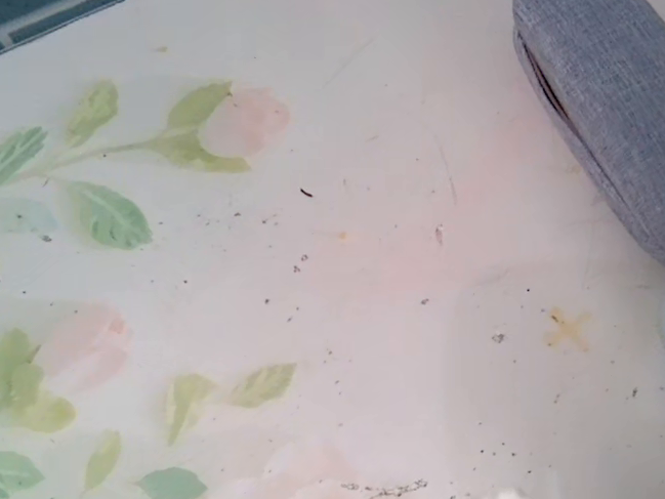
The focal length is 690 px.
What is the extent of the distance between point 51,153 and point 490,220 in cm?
22.2

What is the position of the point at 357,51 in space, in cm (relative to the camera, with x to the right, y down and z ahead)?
(1.7, -9.3, 39.4)

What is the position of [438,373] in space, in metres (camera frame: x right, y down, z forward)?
(0.047, 0.050, 0.290)

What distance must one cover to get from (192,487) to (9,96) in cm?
23.1

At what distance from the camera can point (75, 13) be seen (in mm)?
498

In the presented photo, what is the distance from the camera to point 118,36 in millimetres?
423

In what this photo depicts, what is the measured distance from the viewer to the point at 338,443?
281 millimetres

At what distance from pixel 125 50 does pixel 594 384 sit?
0.971 feet

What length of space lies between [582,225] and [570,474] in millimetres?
114

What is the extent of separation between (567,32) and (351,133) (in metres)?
0.111

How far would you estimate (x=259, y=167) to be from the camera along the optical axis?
36.2 centimetres

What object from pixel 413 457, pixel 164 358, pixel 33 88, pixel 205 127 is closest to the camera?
pixel 413 457

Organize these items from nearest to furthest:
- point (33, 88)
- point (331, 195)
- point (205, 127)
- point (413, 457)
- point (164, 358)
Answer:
point (413, 457)
point (164, 358)
point (331, 195)
point (205, 127)
point (33, 88)

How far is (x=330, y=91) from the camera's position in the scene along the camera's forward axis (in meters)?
0.382

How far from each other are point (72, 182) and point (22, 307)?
0.215 feet

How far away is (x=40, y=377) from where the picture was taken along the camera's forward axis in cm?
31.8

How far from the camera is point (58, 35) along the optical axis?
429 millimetres

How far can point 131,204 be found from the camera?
362mm

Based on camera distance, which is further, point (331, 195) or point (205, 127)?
point (205, 127)

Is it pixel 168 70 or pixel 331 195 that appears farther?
pixel 168 70

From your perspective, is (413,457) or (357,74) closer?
(413,457)

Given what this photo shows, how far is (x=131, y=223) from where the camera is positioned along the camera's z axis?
0.355 m

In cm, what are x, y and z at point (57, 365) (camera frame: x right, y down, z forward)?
(-11.8, 5.0, 32.0)
